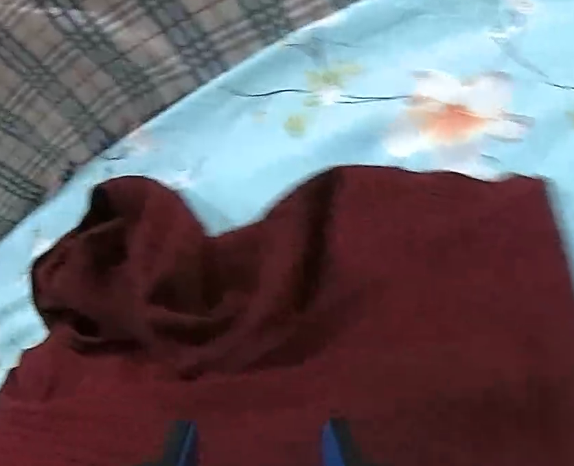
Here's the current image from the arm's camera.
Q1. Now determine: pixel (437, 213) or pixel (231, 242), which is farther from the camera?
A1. pixel (231, 242)

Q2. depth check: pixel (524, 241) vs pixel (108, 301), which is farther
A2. pixel (108, 301)

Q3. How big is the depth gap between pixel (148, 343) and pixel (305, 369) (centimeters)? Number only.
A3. 3

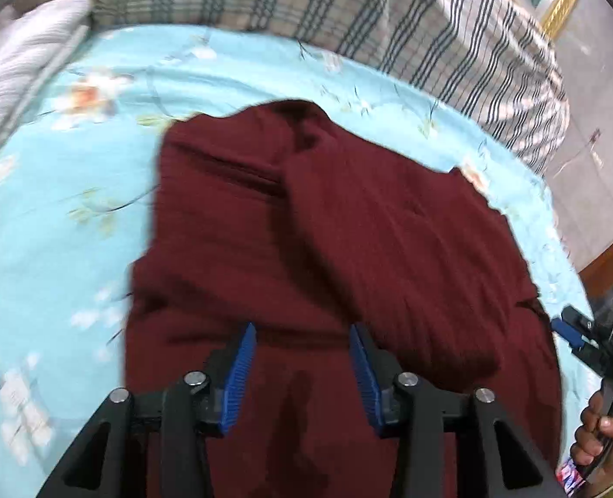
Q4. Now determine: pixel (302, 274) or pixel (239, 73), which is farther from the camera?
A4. pixel (239, 73)

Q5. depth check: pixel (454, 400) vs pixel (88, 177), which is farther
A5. pixel (88, 177)

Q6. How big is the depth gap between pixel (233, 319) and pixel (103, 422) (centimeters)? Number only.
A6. 9

